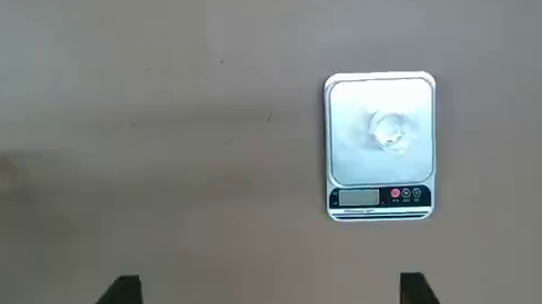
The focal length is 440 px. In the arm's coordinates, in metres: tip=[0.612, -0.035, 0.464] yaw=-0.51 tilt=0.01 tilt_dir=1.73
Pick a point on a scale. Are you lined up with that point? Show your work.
Scale: pixel (378, 146)
Spot straight below the gripper: (296, 127)
Offset right in the image ≈ 0.108 m
Offset up in the image ≈ -0.022 m
Image right, in the arm's axes = (cos(yaw), sin(yaw)) = (cos(-0.51), sin(-0.51)) = (0.873, -0.488)
Image up, in the arm's axes = (-sin(yaw), cos(yaw)) = (0.488, 0.873)
Move = offset right * image right + offset up * image up = 0.108 * (0.873, -0.488) + (-0.022) * (0.488, 0.873) = (0.084, -0.072) m
New position = tip + move = (0.612, -0.035) + (0.084, -0.072) = (0.696, -0.107) m
Distance to move = sqrt(0.084^2 + (-0.072)^2) = 0.111 m
Lined up (within 0.02 m)? 0.111 >= 0.02, so no
